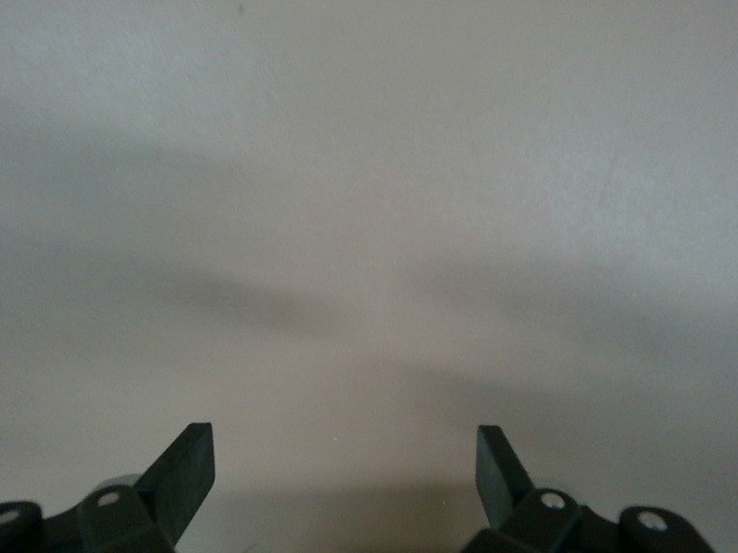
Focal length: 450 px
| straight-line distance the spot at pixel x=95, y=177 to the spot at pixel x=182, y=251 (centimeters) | 7.1 |
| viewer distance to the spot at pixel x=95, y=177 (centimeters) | 28.2 |
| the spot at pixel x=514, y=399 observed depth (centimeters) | 31.6 |
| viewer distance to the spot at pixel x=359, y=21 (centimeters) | 26.1 |
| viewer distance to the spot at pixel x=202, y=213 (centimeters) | 28.7 |
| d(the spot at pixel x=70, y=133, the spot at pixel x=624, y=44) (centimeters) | 34.2 |
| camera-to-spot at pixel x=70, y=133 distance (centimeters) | 27.6 |
